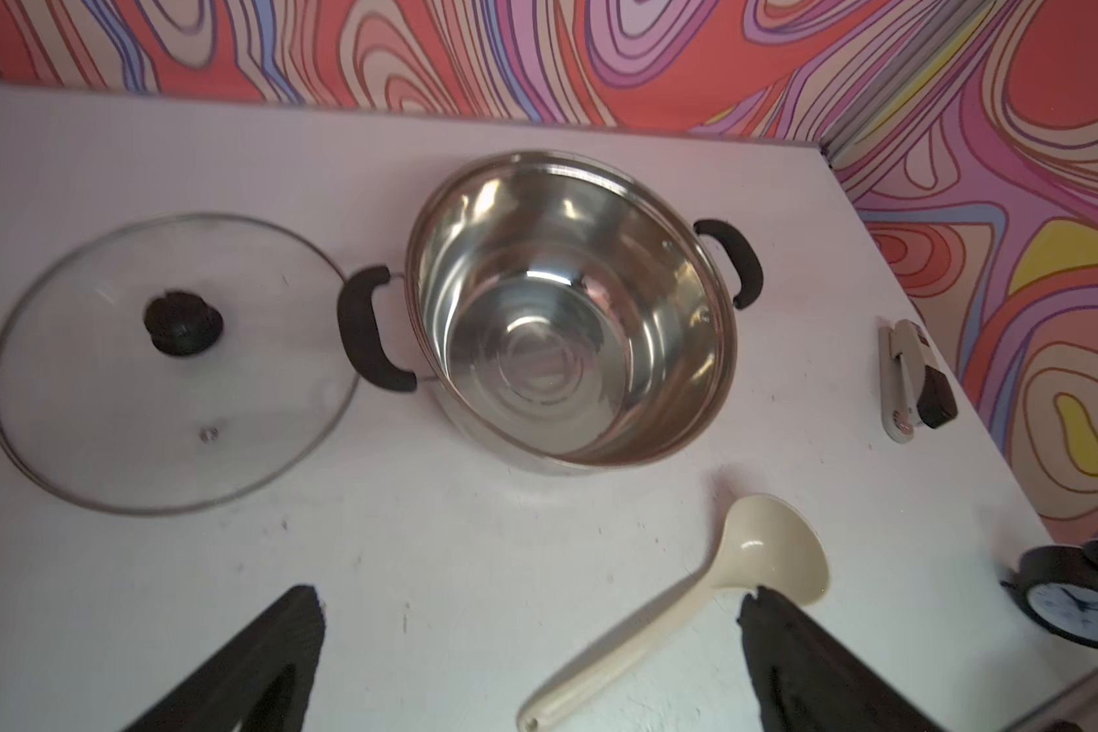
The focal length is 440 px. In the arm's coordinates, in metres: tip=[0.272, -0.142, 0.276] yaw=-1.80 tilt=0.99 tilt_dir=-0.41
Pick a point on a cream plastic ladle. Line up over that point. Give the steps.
Cream plastic ladle: at (769, 550)
Going straight down, the gripper lands at: (438, 618)
Error right in the image ~ 0.304 m
Error up in the image ~ 0.051 m
Image right, in the arm's axes = (cos(yaw), sin(yaw)) = (cos(-1.80), sin(-1.80)) = (-0.227, -0.974)
Image up, in the arm's axes = (-sin(yaw), cos(yaw)) = (0.974, -0.227)
Move = error right * image right + error up * image up = 0.304 * (-0.227, -0.974) + 0.051 * (0.974, -0.227) = (-0.019, -0.308) m
Target = tip + move = (0.272, -0.142) + (-0.019, -0.308) = (0.253, -0.450) m
Distance to move = sqrt((-0.019)**2 + (-0.308)**2) = 0.309 m
Lined up to begin with (within 0.02 m)? 0.309 >= 0.02, so no
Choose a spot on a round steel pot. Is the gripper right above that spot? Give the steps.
Round steel pot: at (568, 300)
Going straight down, the gripper lands at: (438, 618)
Error right in the image ~ 0.107 m
Error up in the image ~ 0.279 m
Image right, in the arm's axes = (cos(yaw), sin(yaw)) = (cos(-1.80), sin(-1.80)) = (-0.227, -0.974)
Image up, in the arm's axes = (-sin(yaw), cos(yaw)) = (0.974, -0.227)
Move = error right * image right + error up * image up = 0.107 * (-0.227, -0.974) + 0.279 * (0.974, -0.227) = (0.247, -0.168) m
Target = tip + move = (0.272, -0.142) + (0.247, -0.168) = (0.519, -0.310) m
Distance to move = sqrt(0.247**2 + (-0.168)**2) = 0.299 m
Lined up (within 0.02 m)? 0.299 >= 0.02, so no
